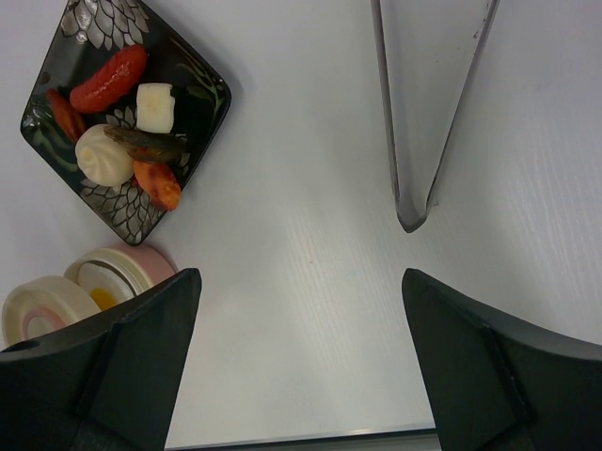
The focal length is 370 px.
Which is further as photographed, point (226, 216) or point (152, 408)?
point (226, 216)

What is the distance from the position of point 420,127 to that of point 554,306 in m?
0.169

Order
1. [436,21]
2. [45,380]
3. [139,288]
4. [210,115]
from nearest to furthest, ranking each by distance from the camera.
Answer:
[45,380], [436,21], [210,115], [139,288]

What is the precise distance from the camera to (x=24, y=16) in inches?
14.91

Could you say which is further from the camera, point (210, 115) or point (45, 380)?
point (210, 115)

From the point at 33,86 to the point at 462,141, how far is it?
439 millimetres

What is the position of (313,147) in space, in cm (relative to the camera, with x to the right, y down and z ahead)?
(0.8, -6.9, 31.0)

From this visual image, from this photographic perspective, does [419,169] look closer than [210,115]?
Yes

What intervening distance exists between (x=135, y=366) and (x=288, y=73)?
10.57 inches

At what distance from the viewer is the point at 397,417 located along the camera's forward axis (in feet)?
1.108

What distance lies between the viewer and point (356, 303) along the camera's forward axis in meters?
0.327

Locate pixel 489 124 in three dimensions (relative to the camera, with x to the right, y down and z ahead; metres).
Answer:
(0.134, -0.076, 0.264)

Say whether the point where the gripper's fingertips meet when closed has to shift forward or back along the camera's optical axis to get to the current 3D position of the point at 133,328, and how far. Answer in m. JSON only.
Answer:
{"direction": "back", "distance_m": 0.057}

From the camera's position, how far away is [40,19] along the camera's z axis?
373mm

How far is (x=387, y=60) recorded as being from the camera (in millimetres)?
278

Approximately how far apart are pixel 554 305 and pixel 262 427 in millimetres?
303

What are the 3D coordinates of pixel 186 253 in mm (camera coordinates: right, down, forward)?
(-121, 24, 376)

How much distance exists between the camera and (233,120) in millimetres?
329

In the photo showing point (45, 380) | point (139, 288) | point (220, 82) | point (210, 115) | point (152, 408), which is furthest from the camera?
point (139, 288)

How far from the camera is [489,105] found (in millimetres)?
262

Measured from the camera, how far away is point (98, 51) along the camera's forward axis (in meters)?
0.347

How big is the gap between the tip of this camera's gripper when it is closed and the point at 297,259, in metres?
0.188

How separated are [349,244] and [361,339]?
0.089 meters

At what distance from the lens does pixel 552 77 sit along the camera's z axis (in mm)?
246

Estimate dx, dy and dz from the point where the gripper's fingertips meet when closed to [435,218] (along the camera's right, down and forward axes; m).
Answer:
(0.105, -0.028, 0.141)

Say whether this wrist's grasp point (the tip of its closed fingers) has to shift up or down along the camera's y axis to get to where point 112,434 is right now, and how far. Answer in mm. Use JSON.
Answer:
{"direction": "down", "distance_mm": 27}

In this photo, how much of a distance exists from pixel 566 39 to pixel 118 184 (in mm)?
383
